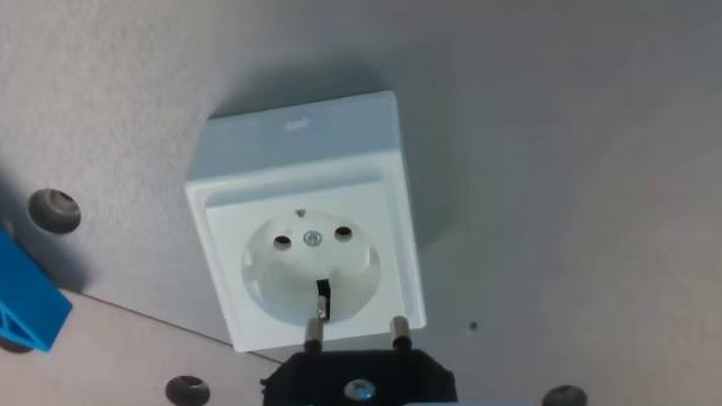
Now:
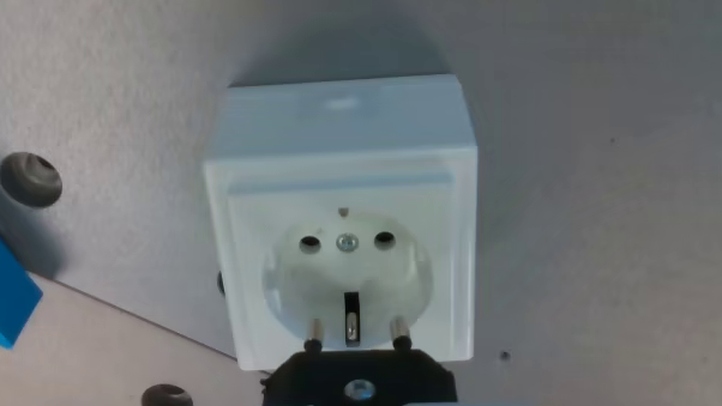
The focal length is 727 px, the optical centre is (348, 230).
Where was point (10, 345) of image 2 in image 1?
[48, 349]
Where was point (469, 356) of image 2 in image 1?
[423, 324]
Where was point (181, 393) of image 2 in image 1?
[200, 383]
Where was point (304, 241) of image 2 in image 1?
[277, 240]
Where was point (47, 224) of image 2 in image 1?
[71, 247]
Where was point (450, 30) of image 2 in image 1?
[382, 56]
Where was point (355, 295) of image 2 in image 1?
[325, 282]
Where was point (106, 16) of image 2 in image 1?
[102, 72]
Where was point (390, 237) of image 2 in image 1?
[348, 231]
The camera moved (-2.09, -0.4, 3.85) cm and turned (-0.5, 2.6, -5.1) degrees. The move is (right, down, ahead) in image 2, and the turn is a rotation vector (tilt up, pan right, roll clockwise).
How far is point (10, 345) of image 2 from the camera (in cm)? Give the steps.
Match in image 1: (48, 349)
Lens distortion: small
With the camera's turn undone = (48, 349) rotated by (0.5, -2.6, 5.1) degrees = (0, 316)
Parallax in y = 316 - 345 = -29 px
Pixels from centre = 316 - 230 = 86 px
Depth = (focal length * move down - pixels from centre * move ahead) / parallax = (727 * (-0.4) - 86 * 3.85) / (-29) = (-290.8 - 331.1) / (-29) = -621.9 / (-29) = 21.4 cm
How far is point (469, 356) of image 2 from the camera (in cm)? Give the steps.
Match in image 1: (423, 324)
Lens distortion: small
With the camera's turn undone = (423, 324) rotated by (0.5, -2.6, 5.1) degrees = (381, 322)
Parallax in x = 381 - 469 = -88 px
Pixels from centre = 381 - 348 = 33 px
Depth = (focal length * move right - pixels from centre * move ahead) / parallax = (727 * (-2.09) - 33 * 3.85) / (-88) = (-1519.43 - 127.05) / (-88) = -1646.48 / (-88) = 18.7 cm
